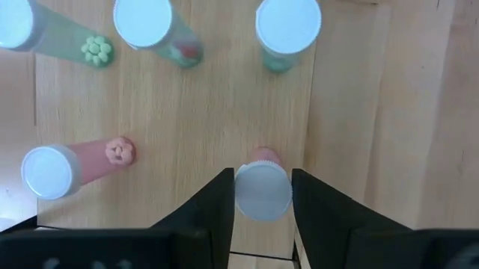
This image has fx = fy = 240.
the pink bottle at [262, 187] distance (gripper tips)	0.4cm
